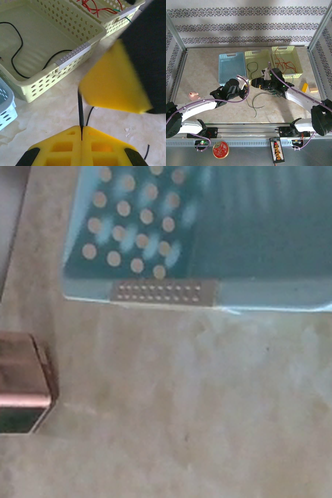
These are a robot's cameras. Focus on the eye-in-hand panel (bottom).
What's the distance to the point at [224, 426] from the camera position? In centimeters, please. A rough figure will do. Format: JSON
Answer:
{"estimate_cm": 32}
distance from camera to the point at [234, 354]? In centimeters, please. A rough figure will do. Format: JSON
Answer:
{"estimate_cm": 32}
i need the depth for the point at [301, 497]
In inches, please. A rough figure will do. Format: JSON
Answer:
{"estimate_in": 10}
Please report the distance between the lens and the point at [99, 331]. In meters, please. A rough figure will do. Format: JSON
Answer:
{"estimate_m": 0.46}
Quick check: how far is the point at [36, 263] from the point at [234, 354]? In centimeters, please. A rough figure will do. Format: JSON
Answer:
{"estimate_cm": 33}
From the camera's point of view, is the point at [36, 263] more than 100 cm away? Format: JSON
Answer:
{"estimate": false}
